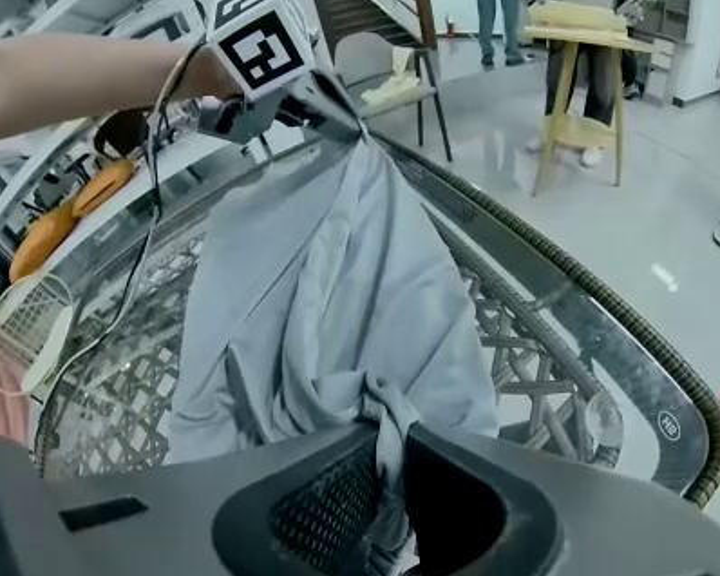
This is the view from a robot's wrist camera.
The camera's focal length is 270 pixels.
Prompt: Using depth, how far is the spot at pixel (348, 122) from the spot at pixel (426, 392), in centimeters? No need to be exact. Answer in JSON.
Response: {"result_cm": 29}

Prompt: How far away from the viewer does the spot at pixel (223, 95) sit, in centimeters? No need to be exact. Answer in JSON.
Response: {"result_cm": 24}

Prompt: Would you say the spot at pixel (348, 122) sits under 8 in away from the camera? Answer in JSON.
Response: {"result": false}

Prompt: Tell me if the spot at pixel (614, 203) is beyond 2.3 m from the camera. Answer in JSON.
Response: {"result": false}

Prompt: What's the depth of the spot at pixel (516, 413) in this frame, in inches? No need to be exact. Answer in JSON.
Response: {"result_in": 5}

